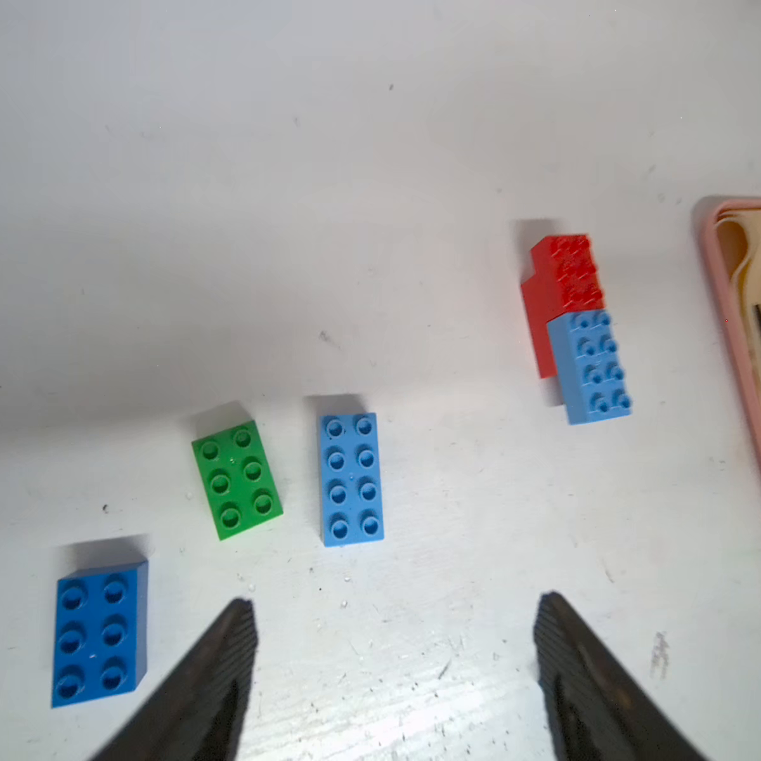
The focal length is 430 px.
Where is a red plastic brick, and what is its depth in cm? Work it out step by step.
Pixel: (560, 289)
Edges: (525, 311), (602, 295)
Apparent size = √((602 - 525)² + (311 - 295)²) = 79 px
Real size ≈ 4.8 cm
Depth = focal length · real size / apparent size = 430 · 4.8 / 79 = 26.1 cm
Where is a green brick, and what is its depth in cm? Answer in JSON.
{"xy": [230, 455], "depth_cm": 21.6}
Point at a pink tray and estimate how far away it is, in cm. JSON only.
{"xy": [720, 278], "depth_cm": 34.0}
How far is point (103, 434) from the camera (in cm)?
22.0
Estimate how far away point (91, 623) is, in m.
0.188
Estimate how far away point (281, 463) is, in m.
0.240
